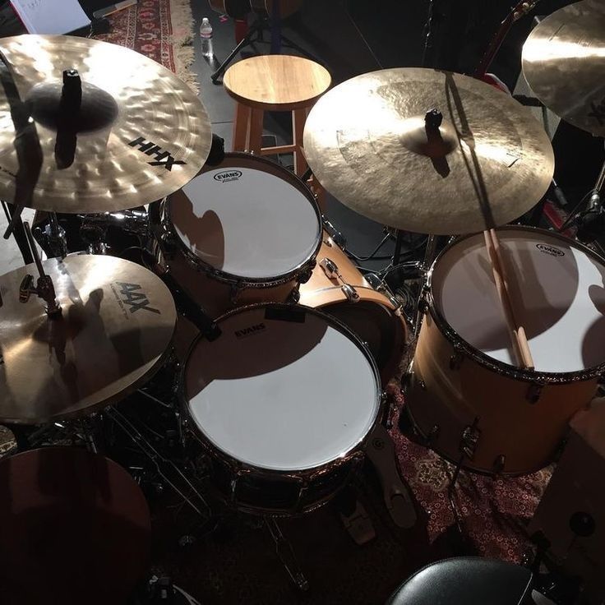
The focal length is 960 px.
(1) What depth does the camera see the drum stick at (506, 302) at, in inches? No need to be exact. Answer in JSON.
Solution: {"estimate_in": 75}
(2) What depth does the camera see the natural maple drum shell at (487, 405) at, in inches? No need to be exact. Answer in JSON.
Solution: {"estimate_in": 75}
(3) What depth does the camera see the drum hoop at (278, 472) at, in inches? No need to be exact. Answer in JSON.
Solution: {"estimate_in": 67}
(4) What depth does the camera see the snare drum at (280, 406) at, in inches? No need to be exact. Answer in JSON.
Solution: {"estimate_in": 70}
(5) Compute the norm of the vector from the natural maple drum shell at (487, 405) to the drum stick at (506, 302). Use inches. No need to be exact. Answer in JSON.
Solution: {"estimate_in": 8}
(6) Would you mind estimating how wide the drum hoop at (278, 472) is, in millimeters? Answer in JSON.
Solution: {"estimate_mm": 352}
